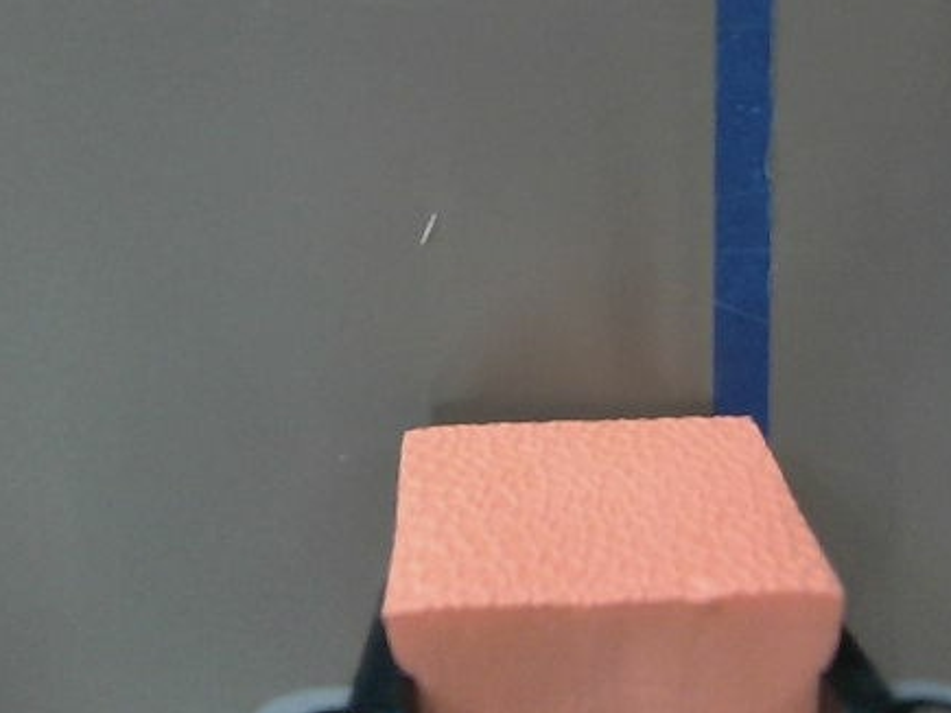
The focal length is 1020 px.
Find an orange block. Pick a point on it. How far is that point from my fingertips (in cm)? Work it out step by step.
Where the fingertips would meet: pixel (598, 631), depth ≈ 16.0 cm
Orange block: pixel (613, 611), depth ≈ 12.2 cm
Ahead = object depth - fingertip depth = 12.2 - 16.0 = -3.8 cm
Right of the fingertips ≈ -0.1 cm
Down from the fingertips ≈ -1.6 cm
Straight-line distance = sqrt(ahead^2 + right^2 + down^2) = sqrt((-3.8)^2 + (-0.1)^2 + (-1.6)^2) = 4.1 cm
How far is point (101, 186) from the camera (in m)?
0.179
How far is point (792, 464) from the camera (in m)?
0.181
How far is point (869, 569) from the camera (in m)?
0.183
